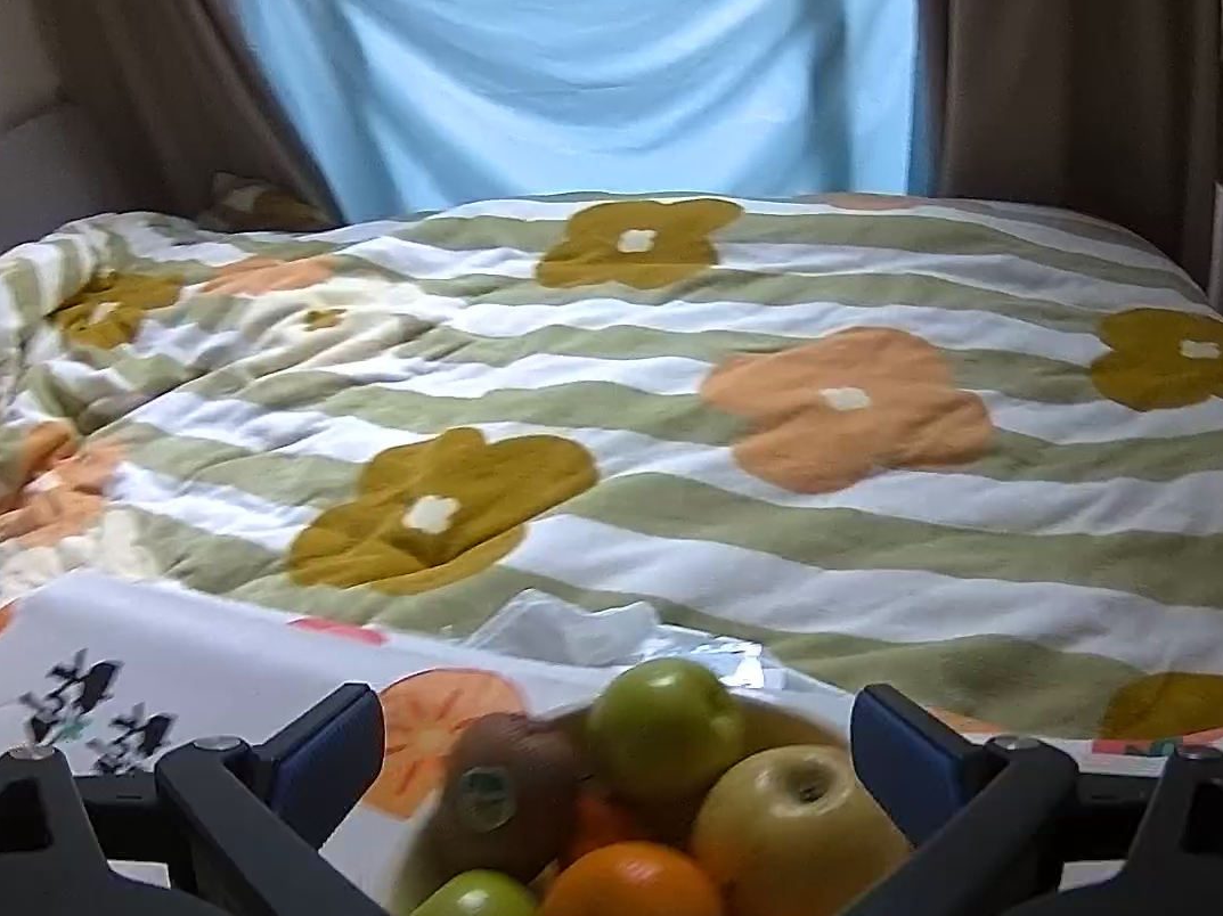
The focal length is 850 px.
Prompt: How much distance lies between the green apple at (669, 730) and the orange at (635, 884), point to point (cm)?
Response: 6.2

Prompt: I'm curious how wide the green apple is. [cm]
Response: 5.4

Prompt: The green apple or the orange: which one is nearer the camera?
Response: orange

